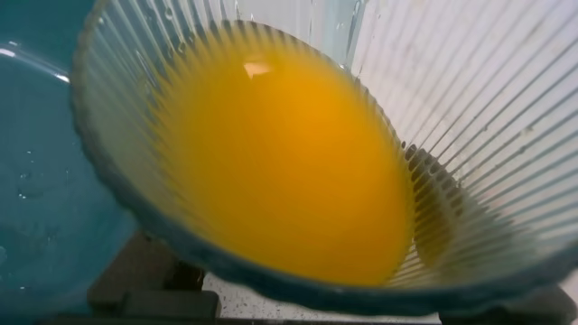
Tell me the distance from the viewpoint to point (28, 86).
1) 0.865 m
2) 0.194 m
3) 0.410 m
2) 0.194 m

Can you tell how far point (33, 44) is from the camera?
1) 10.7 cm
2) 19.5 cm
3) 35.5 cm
2) 19.5 cm

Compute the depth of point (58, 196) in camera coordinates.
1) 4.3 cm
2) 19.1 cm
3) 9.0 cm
2) 19.1 cm

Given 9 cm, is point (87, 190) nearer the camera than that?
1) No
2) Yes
1) No

